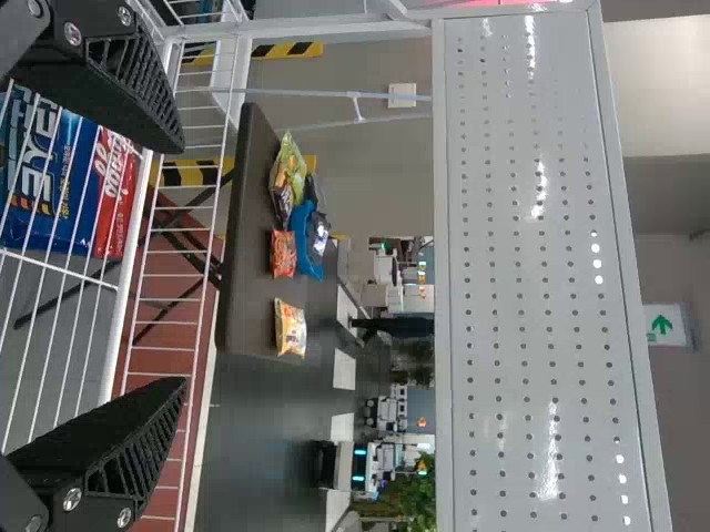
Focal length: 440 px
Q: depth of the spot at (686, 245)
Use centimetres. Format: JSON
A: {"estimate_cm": 211}
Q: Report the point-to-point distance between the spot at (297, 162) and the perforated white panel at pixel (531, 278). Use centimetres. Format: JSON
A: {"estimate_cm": 132}
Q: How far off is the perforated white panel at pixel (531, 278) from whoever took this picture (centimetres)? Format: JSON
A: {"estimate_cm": 42}
